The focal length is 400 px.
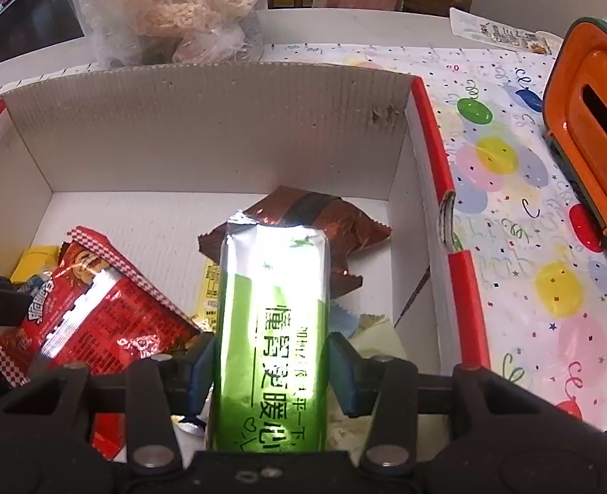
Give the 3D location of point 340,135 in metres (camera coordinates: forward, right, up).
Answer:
(0.242, 0.023, 0.069)

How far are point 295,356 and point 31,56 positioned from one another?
60.6 cm

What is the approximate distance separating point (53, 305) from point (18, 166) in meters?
0.137

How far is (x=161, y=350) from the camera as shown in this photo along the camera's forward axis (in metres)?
0.185

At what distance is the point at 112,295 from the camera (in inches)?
7.25

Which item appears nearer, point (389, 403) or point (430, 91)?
point (389, 403)

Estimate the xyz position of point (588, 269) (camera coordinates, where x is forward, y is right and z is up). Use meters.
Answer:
(0.253, 0.225, -0.017)

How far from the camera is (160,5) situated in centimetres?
27.6

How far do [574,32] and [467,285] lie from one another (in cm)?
29.8

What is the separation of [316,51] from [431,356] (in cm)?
37.0

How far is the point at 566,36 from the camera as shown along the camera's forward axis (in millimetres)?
263

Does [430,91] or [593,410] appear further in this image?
[430,91]

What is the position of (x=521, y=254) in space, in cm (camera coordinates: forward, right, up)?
(26.2, 16.2, -0.5)

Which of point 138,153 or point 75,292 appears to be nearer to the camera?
point 75,292

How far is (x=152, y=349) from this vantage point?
0.603 ft

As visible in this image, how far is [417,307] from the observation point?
7.20 inches

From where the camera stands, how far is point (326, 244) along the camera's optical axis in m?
0.155

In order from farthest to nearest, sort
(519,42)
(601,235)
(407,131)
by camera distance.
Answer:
(519,42), (601,235), (407,131)

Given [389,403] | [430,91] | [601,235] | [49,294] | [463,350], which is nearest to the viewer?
[389,403]

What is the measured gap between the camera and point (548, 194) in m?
0.300

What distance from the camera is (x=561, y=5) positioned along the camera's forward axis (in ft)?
1.855

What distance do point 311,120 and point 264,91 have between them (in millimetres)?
34

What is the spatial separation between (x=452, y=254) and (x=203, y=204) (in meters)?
0.193
